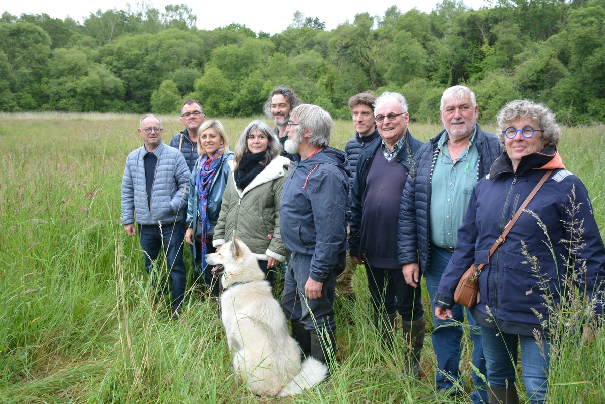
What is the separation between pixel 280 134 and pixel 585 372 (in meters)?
3.65

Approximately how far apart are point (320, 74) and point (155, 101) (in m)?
17.5

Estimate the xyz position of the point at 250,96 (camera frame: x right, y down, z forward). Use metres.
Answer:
(-5.00, -10.11, 39.31)

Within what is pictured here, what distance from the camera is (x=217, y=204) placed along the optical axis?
436 cm

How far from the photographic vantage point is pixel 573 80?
24.8m

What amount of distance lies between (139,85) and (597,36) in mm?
45178

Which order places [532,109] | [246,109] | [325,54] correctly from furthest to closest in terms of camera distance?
[325,54] > [246,109] > [532,109]

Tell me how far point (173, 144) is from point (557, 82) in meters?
28.0

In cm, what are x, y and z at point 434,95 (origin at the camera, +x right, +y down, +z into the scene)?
(976, -784, 3022)

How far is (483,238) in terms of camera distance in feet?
7.39

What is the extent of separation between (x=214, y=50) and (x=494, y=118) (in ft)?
133

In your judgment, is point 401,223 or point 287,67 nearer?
point 401,223

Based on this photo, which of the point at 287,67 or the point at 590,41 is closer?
the point at 590,41

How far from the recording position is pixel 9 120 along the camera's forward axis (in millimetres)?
21125

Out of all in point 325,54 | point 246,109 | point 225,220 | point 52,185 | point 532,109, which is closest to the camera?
point 532,109

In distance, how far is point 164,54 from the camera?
51.9 m

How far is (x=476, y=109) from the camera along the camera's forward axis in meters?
2.81

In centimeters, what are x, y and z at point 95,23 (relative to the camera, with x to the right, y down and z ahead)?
(-3865, -3333, 7656)

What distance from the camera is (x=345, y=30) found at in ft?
132

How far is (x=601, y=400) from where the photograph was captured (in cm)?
179

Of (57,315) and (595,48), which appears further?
(595,48)

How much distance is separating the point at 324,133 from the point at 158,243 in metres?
2.51

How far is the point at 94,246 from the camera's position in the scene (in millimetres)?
4738
